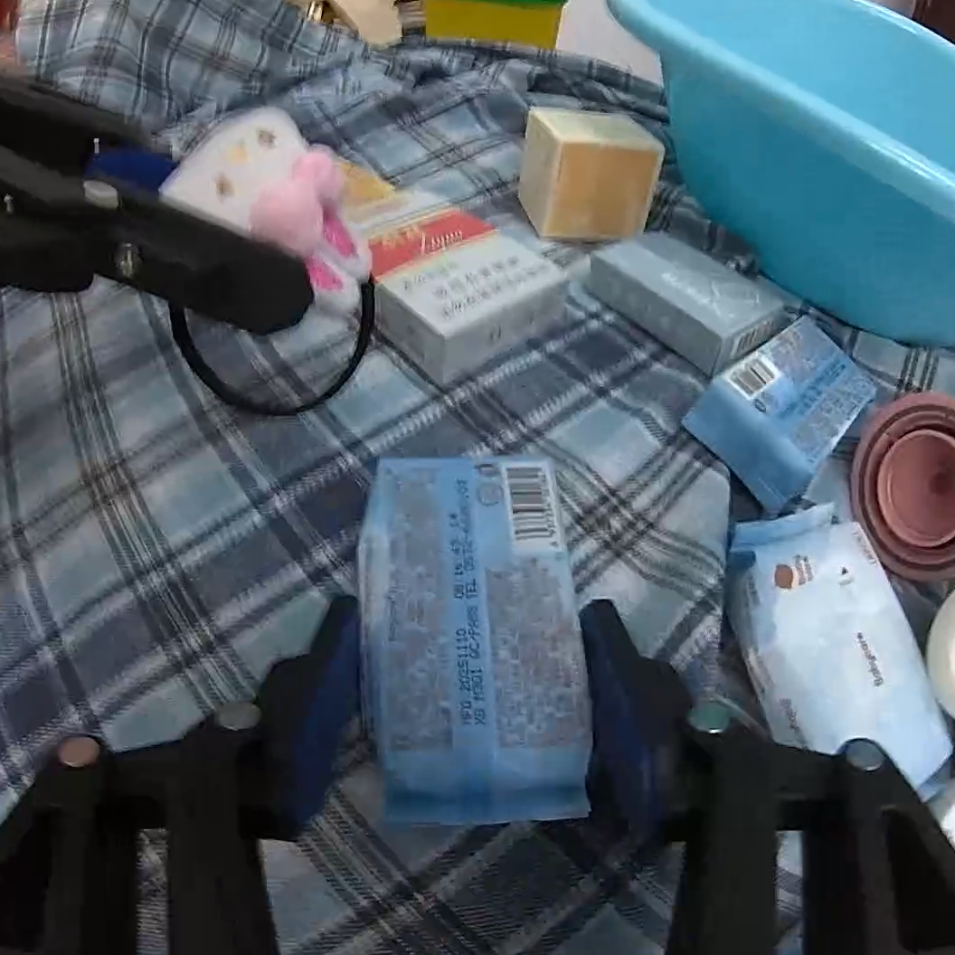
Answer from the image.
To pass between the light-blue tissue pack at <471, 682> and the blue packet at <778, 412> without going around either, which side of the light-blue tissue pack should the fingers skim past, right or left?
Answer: right
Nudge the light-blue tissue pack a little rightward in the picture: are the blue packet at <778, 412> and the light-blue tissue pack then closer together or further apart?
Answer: closer together
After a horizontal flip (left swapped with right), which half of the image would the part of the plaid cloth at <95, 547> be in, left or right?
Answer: right
